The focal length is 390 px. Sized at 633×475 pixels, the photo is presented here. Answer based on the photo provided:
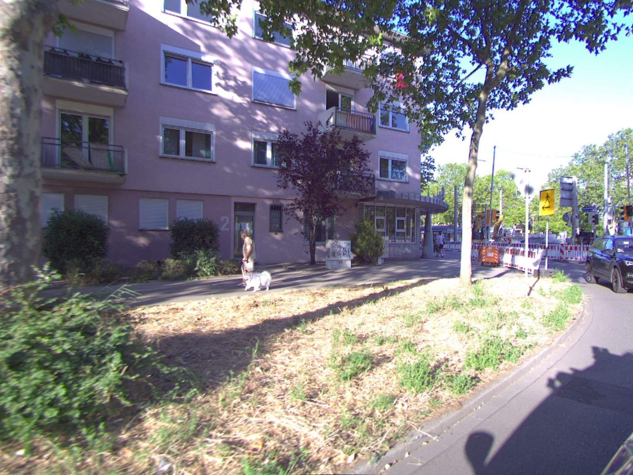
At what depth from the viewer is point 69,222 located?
1225 centimetres

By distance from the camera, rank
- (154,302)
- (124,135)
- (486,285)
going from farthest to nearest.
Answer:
(124,135) → (486,285) → (154,302)

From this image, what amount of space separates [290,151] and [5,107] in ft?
38.3

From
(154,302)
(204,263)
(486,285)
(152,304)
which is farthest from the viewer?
(204,263)

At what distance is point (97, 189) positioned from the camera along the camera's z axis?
579 inches

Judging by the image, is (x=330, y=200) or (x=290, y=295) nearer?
(x=290, y=295)

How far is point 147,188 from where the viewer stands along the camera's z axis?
50.7ft

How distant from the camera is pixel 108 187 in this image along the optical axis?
583 inches

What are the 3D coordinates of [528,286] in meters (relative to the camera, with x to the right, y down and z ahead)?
(5.47, 1.22, 9.90)

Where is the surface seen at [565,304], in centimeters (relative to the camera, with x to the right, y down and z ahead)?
(467, 122, 719)

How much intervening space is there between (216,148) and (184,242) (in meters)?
4.49

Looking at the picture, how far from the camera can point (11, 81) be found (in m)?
2.82

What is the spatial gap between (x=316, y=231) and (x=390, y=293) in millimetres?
8122

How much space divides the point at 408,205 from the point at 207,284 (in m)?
14.0

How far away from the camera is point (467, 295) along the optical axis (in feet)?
28.8

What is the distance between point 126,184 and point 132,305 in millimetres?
8834

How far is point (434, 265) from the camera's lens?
18076 mm

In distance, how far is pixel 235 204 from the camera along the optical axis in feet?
57.2

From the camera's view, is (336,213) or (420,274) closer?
(420,274)

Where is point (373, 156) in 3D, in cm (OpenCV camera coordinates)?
(305, -410, 2066)

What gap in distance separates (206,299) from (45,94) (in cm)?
567

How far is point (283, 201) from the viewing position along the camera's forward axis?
59.8 ft

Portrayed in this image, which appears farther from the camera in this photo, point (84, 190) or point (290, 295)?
point (84, 190)
